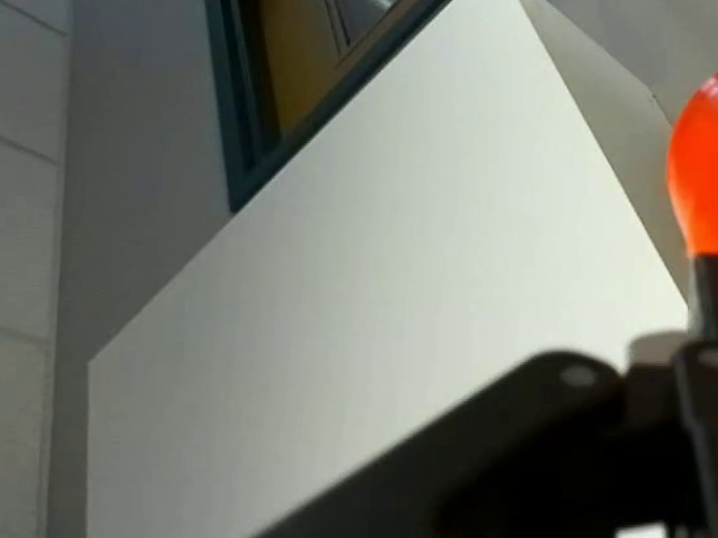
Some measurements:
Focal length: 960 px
depth check: pixel (301, 393) vs pixel (482, 463), which is farther Pixel (301, 393)
What is the Euclidean distance between pixel (21, 63) and pixel (482, 463)? 208.1 cm
depth of pixel (551, 122) 77.0 cm
Compute the depth of pixel (184, 7) in camera coordinates. 187.6 cm
Calculate the distance from pixel (38, 167) to pixel (435, 54). 116.6 cm
Tell me how far into the scene pixel (21, 63) sits, measured from the camera. 203.2 cm
How much more depth does pixel (38, 167) have than pixel (435, 54)? 97.4 cm
